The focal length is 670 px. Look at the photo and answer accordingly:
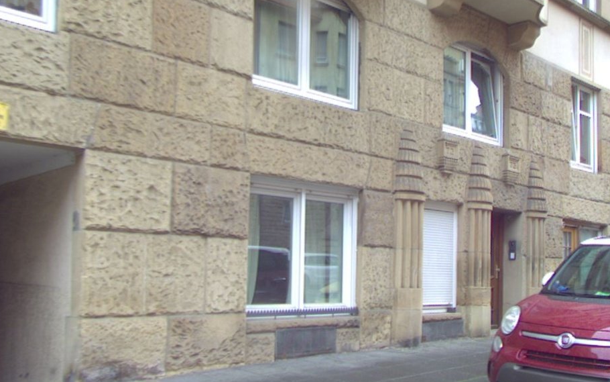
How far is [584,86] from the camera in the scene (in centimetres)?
1457

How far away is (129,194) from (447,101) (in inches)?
264

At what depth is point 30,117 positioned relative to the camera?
6.17 m

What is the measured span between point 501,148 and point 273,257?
4378 mm

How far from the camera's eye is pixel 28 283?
7.44 meters

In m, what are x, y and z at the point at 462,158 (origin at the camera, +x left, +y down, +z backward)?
(-2.53, -0.49, -10.95)

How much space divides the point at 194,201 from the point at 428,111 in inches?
179

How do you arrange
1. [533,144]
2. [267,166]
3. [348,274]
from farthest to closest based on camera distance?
1. [533,144]
2. [348,274]
3. [267,166]

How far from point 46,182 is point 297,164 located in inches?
118

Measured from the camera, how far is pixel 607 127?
1474cm

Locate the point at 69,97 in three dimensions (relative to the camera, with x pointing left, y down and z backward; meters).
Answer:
(2.29, -0.87, -6.46)

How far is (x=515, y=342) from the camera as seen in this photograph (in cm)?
555

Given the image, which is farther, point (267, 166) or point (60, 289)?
point (267, 166)

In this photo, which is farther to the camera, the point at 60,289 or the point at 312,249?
the point at 312,249

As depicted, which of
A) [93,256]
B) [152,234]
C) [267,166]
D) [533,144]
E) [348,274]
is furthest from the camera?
[533,144]

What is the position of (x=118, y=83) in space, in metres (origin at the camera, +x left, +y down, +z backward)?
(1.91, -1.05, -6.82)

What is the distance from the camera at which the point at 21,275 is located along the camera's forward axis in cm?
765

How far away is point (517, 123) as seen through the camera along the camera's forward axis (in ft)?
40.1

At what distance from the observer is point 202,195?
24.4 ft

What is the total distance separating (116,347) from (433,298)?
5.51 m

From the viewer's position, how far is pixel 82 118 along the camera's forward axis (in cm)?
652

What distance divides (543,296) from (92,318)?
4.26 meters
